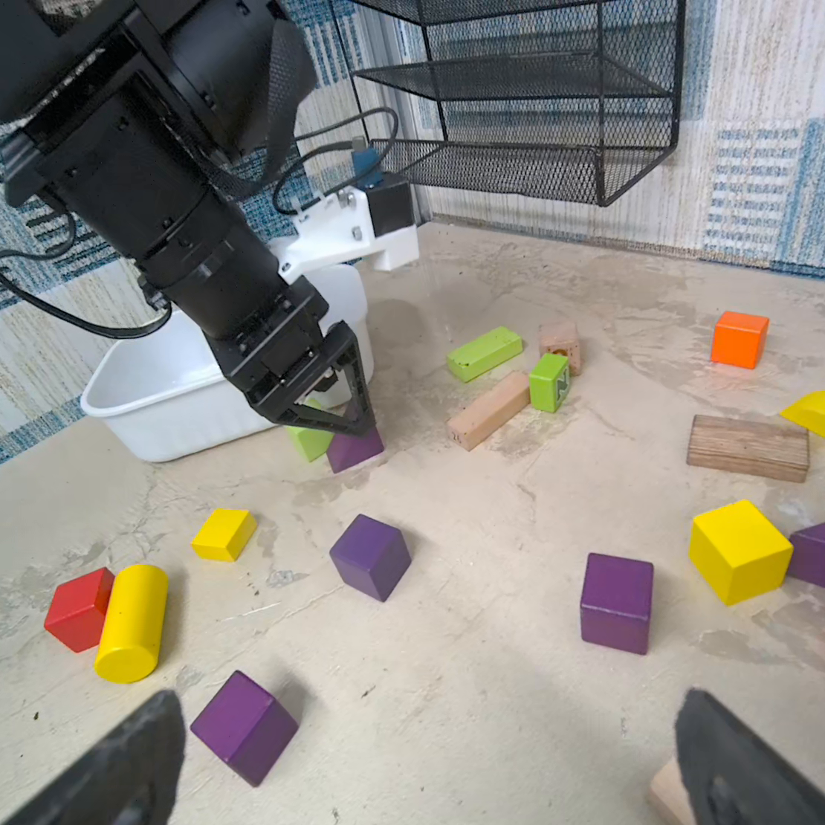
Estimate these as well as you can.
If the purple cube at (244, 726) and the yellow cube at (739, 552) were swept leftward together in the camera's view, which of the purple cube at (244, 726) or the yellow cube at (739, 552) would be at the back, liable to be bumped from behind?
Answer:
The yellow cube.
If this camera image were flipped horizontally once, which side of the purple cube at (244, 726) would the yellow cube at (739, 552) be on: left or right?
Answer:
Left.
